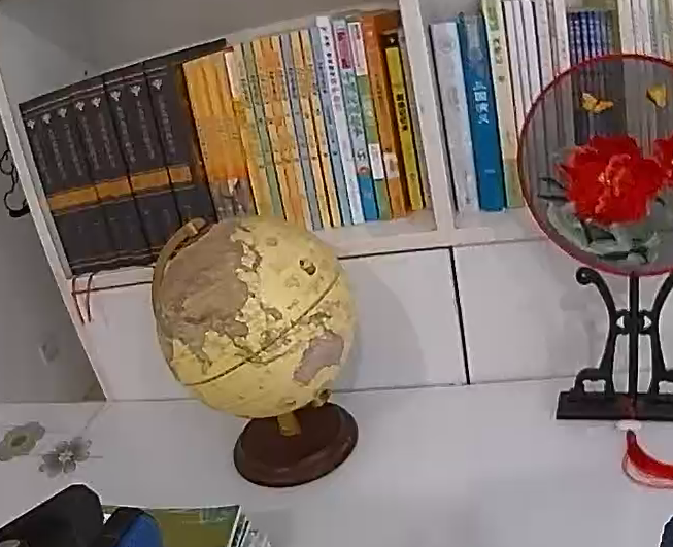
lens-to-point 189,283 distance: 547 mm
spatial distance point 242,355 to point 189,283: 80 mm
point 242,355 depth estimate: 531 mm
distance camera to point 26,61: 720 mm
